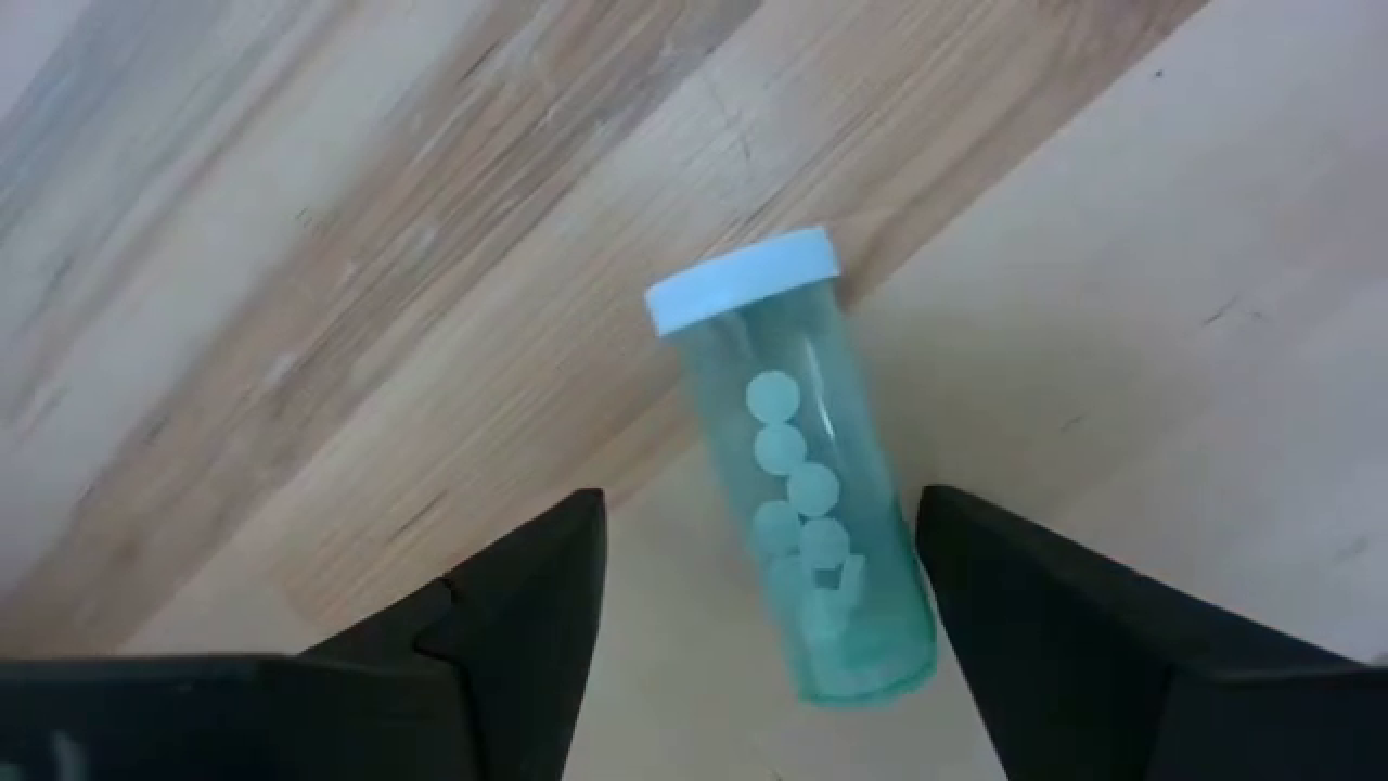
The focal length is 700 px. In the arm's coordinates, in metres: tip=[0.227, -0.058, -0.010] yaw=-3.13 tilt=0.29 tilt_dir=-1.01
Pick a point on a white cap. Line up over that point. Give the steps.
White cap: pixel (764, 270)
Spot straight below the gripper: (766, 520)
Offset right in the picture ≈ 0.000 m
Offset up in the picture ≈ 0.038 m
Picture right, in the arm's axes = (cos(yaw), sin(yaw)) = (cos(-3.13), sin(-3.13)) = (-1.000, -0.012)
Picture up, in the arm's axes = (-sin(yaw), cos(yaw)) = (0.012, -1.000)
Move = offset right · picture right + offset up · picture up = 0.000 · (-1.000, -0.012) + 0.038 · (0.012, -1.000) = (0.000, -0.038) m
Goal = tip + move = (0.227, -0.058) + (0.000, -0.038) = (0.227, -0.096) m
Distance to move = √(0.000² + (-0.038)²) = 0.038 m
Lined up to begin with (within 0.02 m)? 0.038 ≥ 0.02, so no
